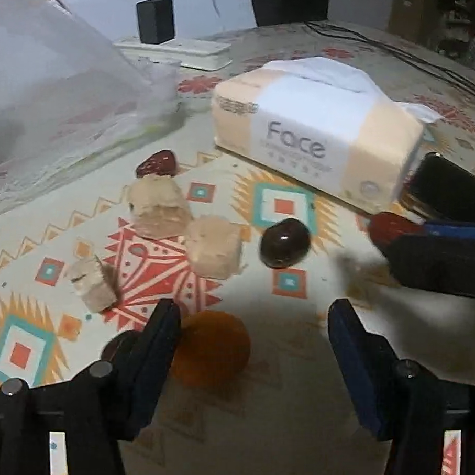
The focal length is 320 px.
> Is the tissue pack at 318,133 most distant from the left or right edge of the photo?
left
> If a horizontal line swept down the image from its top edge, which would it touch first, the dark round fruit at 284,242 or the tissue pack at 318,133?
the tissue pack
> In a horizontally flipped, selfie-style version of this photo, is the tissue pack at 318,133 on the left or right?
left
